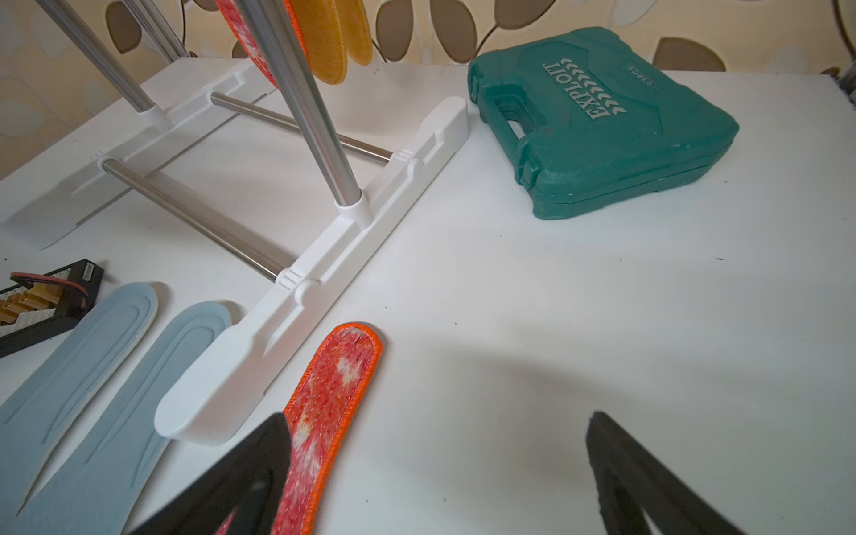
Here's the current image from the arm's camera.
I want to know how far the insole at (x=84, y=502) is from the camera. Report lengths in meters.
roughly 0.211 meters
In the wrist view, how should the gripper be shifted to sit in line with the insole at (x=84, y=502) (meters)?
left 0.247 meters, then down 0.147 meters
